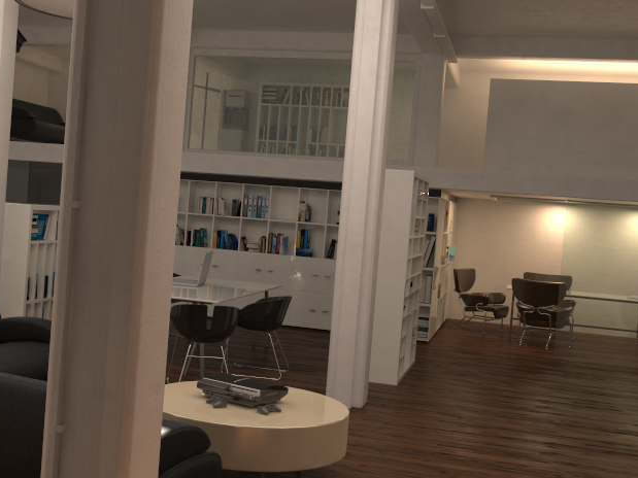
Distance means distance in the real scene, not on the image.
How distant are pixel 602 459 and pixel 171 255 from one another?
19.9ft

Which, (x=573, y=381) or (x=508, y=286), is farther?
(x=508, y=286)

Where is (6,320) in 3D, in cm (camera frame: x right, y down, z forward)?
(-314, 82, 901)

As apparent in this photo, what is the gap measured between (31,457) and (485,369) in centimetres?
979

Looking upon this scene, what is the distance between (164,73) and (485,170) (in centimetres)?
1177

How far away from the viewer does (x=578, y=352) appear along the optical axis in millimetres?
15204

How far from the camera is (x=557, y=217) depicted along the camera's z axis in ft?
64.2

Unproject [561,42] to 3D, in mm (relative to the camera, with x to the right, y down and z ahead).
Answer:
(4060, -3305, 15664)

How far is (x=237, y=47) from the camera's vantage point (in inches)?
665

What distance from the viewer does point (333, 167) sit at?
15598 millimetres

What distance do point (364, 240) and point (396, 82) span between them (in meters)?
7.11

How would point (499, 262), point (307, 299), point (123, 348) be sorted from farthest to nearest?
point (499, 262), point (307, 299), point (123, 348)

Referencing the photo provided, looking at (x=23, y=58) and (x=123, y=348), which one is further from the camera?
(x=23, y=58)

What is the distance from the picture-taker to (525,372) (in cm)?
1354

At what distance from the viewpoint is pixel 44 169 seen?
22.1m

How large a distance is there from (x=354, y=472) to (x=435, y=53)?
1007 centimetres

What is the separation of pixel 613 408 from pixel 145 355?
8.76 m

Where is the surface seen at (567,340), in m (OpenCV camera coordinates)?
(4.04, 1.65, 15.24)

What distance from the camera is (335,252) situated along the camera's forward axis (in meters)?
16.1

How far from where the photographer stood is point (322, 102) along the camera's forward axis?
16.7 metres

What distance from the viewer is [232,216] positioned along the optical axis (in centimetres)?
1644

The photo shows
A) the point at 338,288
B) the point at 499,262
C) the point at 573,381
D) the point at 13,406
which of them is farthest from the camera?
the point at 499,262

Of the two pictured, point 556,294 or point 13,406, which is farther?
point 556,294
